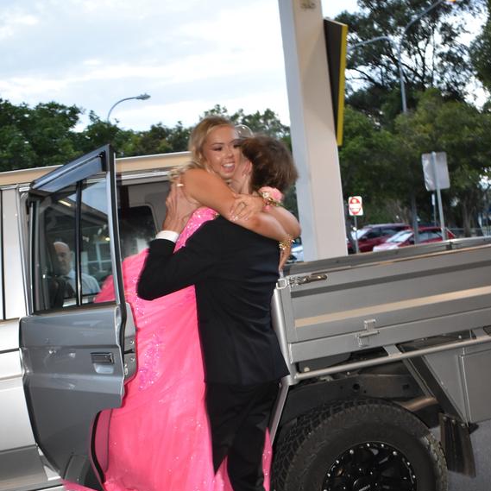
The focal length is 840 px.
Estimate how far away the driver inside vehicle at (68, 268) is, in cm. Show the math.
Endpoints: (53, 243), (95, 295)
Real size: about 32.4 cm
Apparent size = sqrt((95 - 53)^2 + (295 - 243)^2) = 67 px
Distance = focal length * real size / apparent size = 840 * 32.4 / 67 = 406.2 cm
